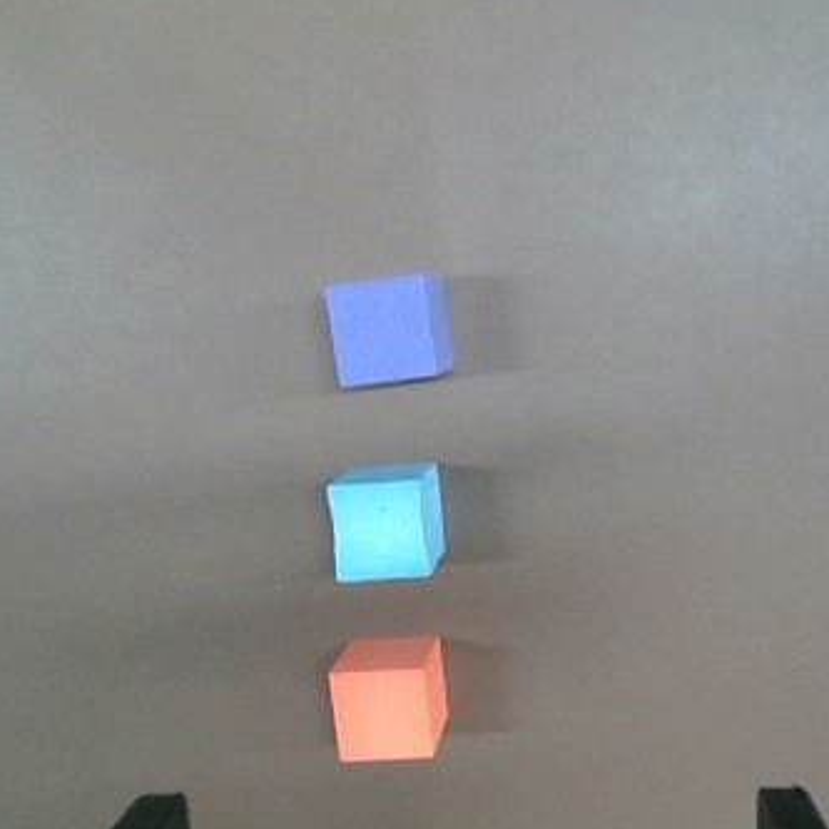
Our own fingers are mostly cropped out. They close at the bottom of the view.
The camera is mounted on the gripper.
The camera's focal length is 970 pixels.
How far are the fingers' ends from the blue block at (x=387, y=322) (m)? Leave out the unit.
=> 0.432
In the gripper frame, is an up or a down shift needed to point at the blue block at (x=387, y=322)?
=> up
